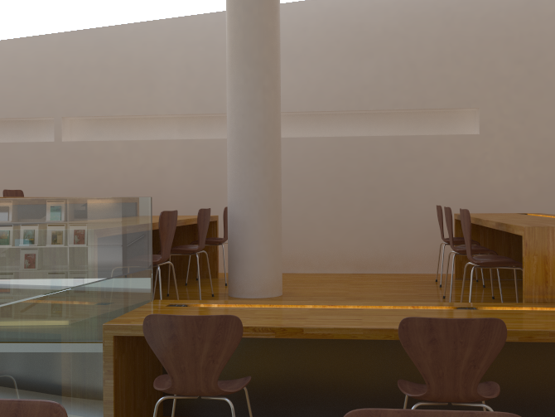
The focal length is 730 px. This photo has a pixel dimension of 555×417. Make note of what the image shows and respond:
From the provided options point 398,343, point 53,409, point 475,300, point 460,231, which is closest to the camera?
point 53,409

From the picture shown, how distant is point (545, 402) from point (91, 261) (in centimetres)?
242

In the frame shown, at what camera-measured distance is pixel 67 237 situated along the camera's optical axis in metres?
3.92

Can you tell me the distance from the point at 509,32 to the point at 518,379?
4.53m

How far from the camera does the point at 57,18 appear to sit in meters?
7.91

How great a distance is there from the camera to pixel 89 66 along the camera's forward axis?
25.4ft

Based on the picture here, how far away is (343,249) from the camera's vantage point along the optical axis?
7423 millimetres

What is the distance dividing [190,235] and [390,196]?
2.02 meters

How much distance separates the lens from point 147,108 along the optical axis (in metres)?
7.67

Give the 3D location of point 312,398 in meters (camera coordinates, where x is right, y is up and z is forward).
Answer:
(0.18, -0.97, 3.76)

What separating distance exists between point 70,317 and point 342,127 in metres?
5.02

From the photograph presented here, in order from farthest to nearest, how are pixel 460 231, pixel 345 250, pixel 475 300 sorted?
1. pixel 345 250
2. pixel 460 231
3. pixel 475 300

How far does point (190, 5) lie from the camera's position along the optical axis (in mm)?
7714

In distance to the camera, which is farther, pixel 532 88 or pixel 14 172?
pixel 14 172

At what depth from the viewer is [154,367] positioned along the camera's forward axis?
12.2ft

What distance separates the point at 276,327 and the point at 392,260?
4475 mm

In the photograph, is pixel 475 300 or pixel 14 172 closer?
pixel 475 300

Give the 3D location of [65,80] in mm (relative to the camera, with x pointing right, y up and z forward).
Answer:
(-2237, 1349, 7776)

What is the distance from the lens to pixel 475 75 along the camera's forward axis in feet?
23.7

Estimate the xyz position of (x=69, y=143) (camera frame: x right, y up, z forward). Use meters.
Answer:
(-2.20, 0.69, 7.78)

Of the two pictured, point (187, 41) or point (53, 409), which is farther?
point (187, 41)

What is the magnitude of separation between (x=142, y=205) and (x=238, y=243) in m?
1.83

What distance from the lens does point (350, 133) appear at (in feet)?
25.0
